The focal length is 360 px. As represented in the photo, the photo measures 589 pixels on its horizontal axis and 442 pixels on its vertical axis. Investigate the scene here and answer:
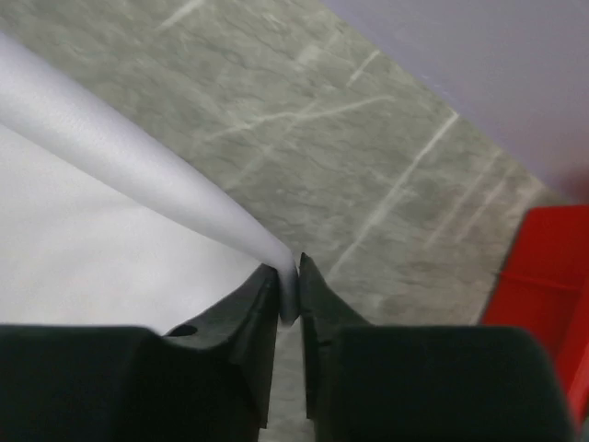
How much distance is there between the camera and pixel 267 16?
7.28 inches

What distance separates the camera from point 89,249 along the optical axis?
0.141m

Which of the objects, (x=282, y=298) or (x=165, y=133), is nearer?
(x=282, y=298)

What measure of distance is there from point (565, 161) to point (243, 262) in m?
0.224

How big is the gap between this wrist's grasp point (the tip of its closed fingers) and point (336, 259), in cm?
6.5

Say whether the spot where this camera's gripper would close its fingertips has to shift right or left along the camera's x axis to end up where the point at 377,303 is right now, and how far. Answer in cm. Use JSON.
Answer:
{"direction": "right", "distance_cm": 5.2}

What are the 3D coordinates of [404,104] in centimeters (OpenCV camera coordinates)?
(6.2, -6.9, 21.9)

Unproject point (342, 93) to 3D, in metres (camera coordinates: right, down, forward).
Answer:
(0.023, -0.071, 0.203)

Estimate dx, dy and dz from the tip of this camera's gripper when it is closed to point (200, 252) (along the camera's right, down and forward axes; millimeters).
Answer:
(-38, -4, 5)

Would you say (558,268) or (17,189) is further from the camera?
(558,268)

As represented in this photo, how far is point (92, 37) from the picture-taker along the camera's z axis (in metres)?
0.157

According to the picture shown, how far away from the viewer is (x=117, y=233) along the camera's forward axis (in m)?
0.144

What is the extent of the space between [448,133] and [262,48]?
12.8 cm

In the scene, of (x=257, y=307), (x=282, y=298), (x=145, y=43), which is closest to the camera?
(x=257, y=307)

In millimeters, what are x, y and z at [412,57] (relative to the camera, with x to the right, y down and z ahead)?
(65, -95, 211)

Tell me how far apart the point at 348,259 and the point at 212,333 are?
147mm

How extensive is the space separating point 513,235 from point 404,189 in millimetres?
102

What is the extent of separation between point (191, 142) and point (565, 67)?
18.2 cm

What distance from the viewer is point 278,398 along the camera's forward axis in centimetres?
20.1

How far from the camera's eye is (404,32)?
0.637 feet

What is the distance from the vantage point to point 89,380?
0.102 ft

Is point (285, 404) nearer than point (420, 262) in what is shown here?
Yes

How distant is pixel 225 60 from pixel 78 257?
4.43 inches

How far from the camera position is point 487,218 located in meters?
0.250

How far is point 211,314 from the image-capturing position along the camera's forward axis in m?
0.087

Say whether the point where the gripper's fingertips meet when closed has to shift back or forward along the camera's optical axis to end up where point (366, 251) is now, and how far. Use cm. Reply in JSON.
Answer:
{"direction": "forward", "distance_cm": 6.6}

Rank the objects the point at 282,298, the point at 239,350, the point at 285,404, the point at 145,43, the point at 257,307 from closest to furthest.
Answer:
the point at 239,350 → the point at 257,307 → the point at 282,298 → the point at 145,43 → the point at 285,404
